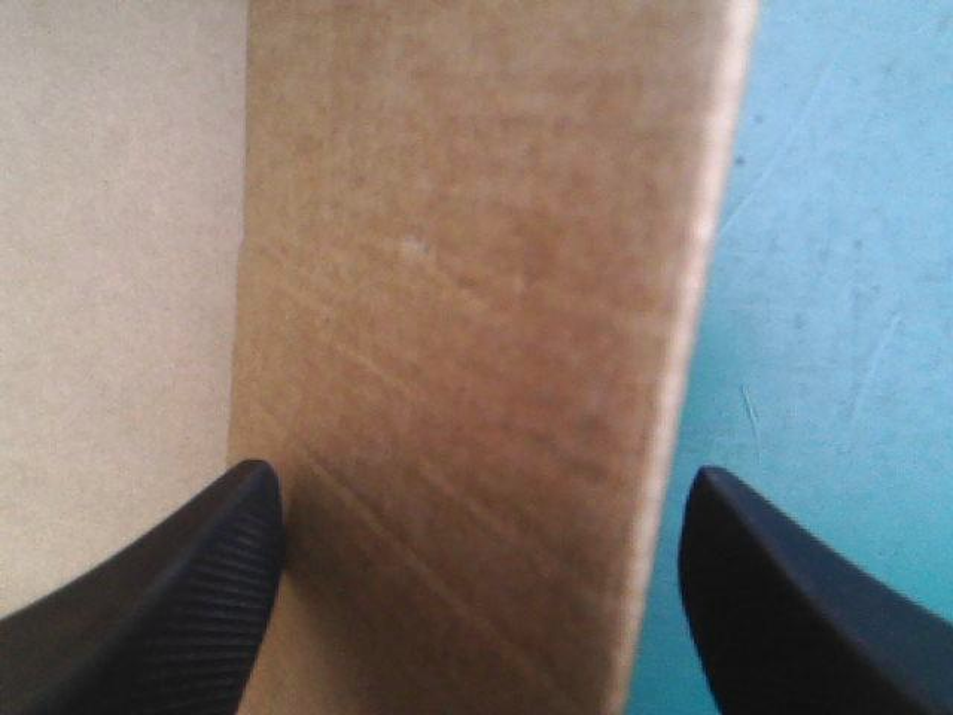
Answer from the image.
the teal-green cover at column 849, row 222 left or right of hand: right
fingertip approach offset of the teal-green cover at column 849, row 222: 5.5 cm
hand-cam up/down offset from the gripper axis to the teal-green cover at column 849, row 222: up: 3.7 cm
